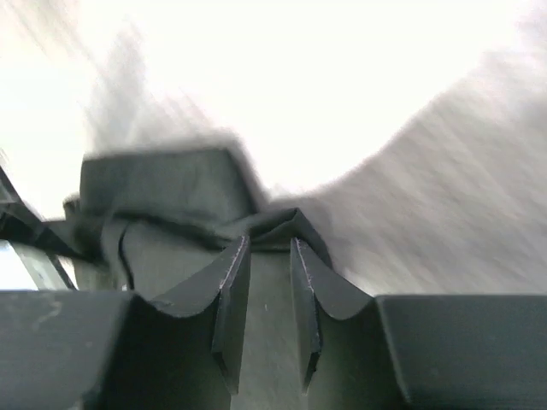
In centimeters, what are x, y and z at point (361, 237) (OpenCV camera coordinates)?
(3.6, 1.3, 13.6)

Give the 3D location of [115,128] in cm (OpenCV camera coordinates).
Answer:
(-10.5, -5.0, 21.9)

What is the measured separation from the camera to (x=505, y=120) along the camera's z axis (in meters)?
0.094

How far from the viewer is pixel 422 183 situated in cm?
11.5

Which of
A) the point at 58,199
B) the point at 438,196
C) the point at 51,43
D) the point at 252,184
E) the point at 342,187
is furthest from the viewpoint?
the point at 58,199

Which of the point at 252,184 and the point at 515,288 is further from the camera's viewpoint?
the point at 252,184

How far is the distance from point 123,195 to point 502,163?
20.3cm

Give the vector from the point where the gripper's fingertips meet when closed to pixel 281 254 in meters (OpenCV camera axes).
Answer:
(0.006, 0.006, 0.008)

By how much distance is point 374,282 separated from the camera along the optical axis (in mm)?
140

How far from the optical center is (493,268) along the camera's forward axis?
110mm

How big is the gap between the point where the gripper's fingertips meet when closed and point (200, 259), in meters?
0.050

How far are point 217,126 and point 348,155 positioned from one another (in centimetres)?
7.0

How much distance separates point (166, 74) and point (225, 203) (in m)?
0.076

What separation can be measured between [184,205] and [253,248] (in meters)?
0.049

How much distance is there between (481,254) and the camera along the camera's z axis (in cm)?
11.1

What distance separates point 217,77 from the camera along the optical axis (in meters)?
0.154

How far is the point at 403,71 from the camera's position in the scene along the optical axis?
0.106 metres

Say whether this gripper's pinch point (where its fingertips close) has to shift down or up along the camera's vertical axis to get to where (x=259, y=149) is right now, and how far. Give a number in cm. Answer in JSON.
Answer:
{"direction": "up", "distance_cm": 4.3}

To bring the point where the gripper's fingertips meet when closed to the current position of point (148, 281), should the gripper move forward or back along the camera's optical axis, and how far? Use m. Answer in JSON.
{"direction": "forward", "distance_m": 0.067}

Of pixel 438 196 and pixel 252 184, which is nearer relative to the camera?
pixel 438 196

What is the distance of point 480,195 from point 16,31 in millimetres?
333

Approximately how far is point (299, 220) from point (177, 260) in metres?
0.086

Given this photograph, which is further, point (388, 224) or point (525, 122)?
point (388, 224)

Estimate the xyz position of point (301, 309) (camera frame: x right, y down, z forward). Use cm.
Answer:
(0.8, 3.3, 10.6)

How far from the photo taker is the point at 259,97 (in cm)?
14.4

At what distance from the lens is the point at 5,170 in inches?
15.46

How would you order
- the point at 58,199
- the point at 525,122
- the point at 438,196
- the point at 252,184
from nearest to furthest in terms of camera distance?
1. the point at 525,122
2. the point at 438,196
3. the point at 252,184
4. the point at 58,199
